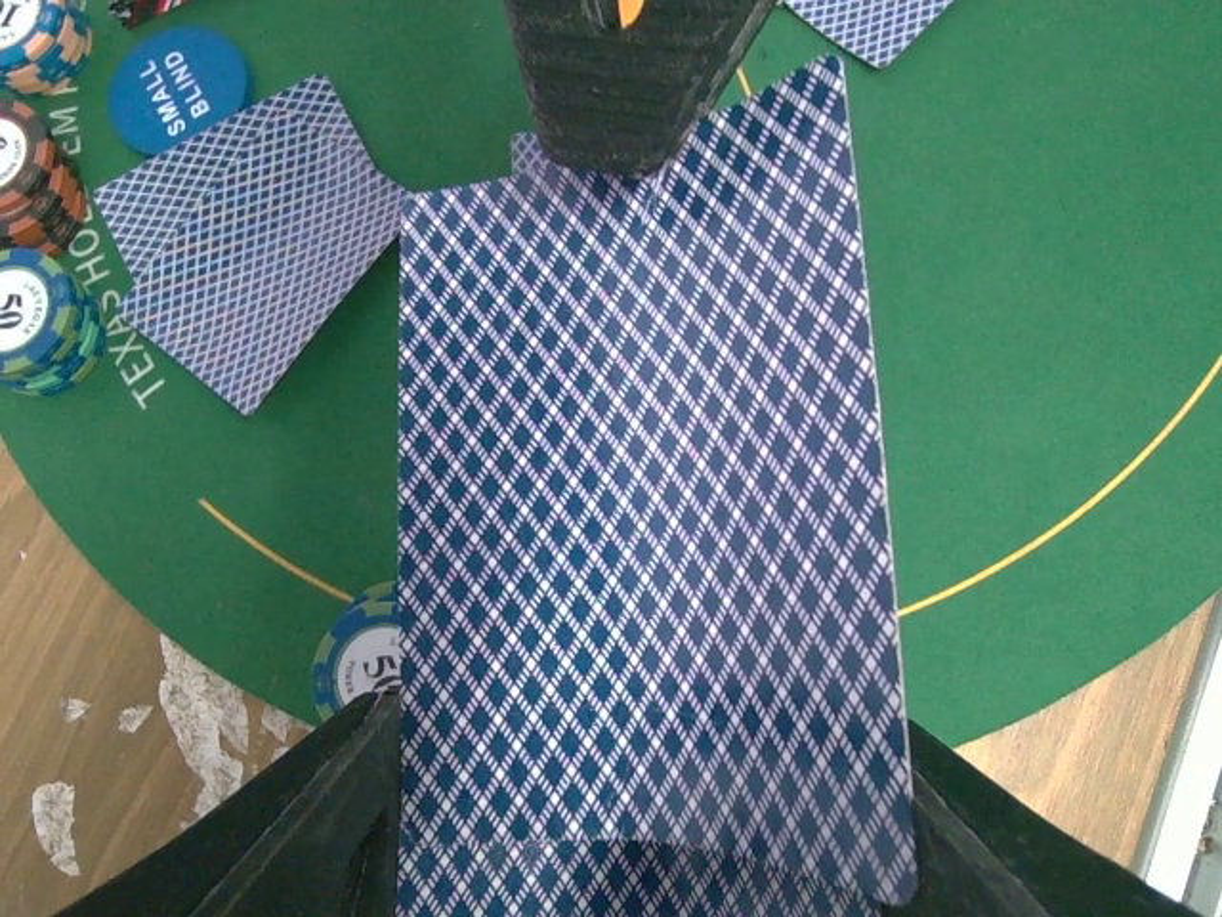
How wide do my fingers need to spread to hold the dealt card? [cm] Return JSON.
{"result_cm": 8.4}
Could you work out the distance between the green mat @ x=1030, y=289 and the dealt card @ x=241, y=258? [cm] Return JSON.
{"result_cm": 23.7}
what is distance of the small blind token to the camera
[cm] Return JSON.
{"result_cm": 24.6}
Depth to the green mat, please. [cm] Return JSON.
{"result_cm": 21.4}
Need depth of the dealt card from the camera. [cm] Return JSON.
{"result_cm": 23.2}
